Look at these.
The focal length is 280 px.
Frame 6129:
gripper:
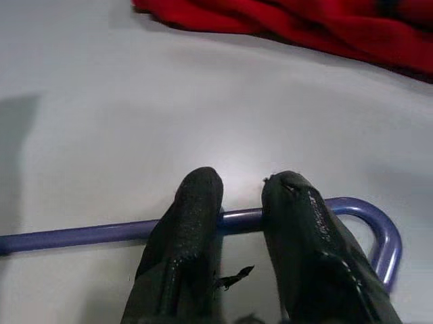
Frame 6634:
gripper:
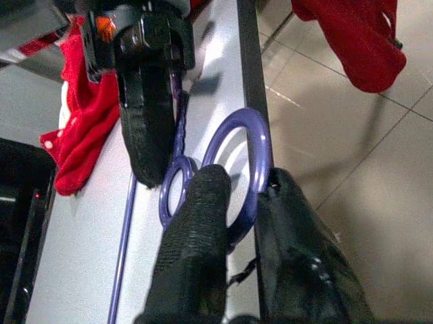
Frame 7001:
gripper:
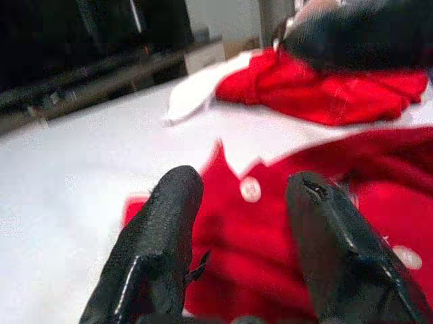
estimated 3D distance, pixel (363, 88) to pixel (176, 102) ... 32 cm
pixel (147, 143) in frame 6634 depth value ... 17 cm
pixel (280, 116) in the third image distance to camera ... 38 cm
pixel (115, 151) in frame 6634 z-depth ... 32 cm
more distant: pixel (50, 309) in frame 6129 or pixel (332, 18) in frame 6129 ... Pixel (332, 18) in frame 6129
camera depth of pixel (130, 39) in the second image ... 13 cm
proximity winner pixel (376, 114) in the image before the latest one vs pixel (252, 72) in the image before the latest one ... Pixel (252, 72) in the image before the latest one
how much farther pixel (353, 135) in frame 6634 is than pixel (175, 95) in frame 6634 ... 68 cm
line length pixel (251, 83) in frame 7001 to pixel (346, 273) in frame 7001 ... 39 cm
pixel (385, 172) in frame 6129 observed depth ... 12 cm
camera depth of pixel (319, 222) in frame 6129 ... 7 cm
